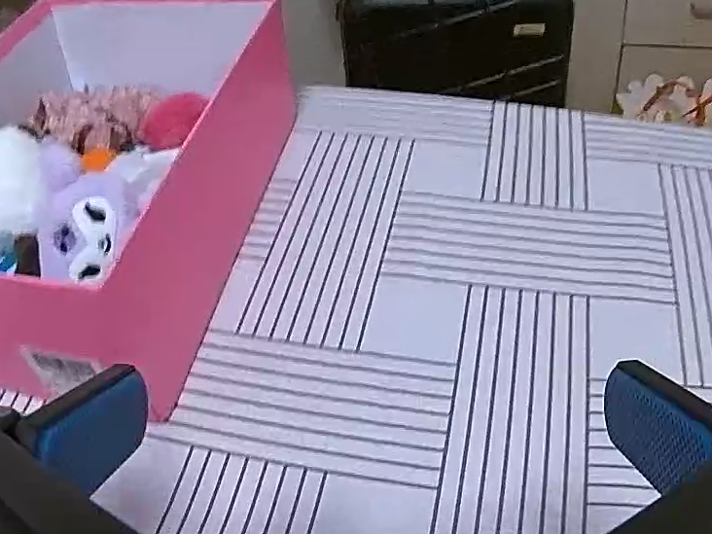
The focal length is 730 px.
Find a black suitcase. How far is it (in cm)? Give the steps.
Pixel: (441, 35)
Endpoints: (337, 5), (571, 29)
Size in the image = √((571 - 337)² + (29 - 5)²) = 235 px
Actual size ≈ 35.9 cm
Depth = focal length · actual size / size in the image = 730 · 35.9 / 235 = 111.5 cm
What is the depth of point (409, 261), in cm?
44.6
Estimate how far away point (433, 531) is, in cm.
31.2
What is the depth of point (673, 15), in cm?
125.5
